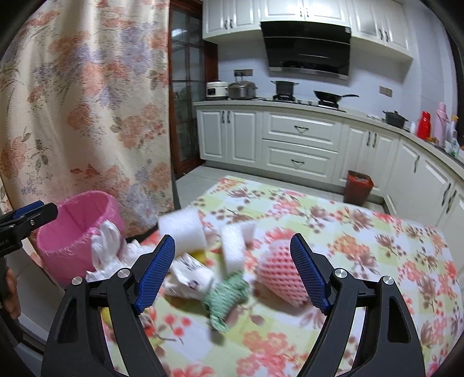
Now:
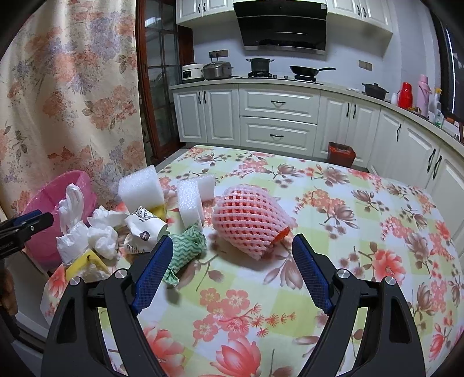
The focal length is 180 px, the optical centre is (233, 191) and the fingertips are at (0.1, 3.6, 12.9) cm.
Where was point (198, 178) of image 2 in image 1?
[240, 223]
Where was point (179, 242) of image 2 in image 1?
[225, 291]
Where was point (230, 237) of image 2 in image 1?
[270, 283]
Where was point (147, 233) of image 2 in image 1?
[196, 283]
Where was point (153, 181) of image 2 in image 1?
[199, 227]
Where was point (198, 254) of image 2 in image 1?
[242, 300]
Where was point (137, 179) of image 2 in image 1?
[180, 222]
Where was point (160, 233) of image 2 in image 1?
[209, 284]
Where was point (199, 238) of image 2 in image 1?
[244, 286]
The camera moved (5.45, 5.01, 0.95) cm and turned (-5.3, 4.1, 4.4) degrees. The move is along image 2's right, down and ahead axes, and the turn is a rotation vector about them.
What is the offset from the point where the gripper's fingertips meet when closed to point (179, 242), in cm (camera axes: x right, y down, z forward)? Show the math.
Same point in image 1: (225, 291)
Lens distortion: too large to triangulate
Depth by eye ≈ 21.4 cm
Right of the camera ≈ -6.9 cm
Down from the camera ≈ 6.5 cm
From the fingertips = (right, down, depth) - fingertips = (-6.9, 6.5, 21.4) - (0.1, 3.6, 12.9) = (-7.0, 2.9, 8.5) cm
Between the fingers? no
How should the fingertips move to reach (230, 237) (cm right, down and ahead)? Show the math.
Same point in image 1: (270, 283)
Lens distortion: too large to triangulate
Depth by eye ≈ 22.1 cm
Right of the camera = (x - centre x) × depth / focal length = (230 - 233) × 22.1 / 180 = -0.4 cm
Down from the camera = (y - centre y) × depth / focal length = (237 - 191) × 22.1 / 180 = 5.6 cm
From the fingertips = (right, down, depth) - fingertips = (-0.4, 5.6, 22.1) - (0.1, 3.6, 12.9) = (-0.5, 2.0, 9.2) cm
Between the fingers? no
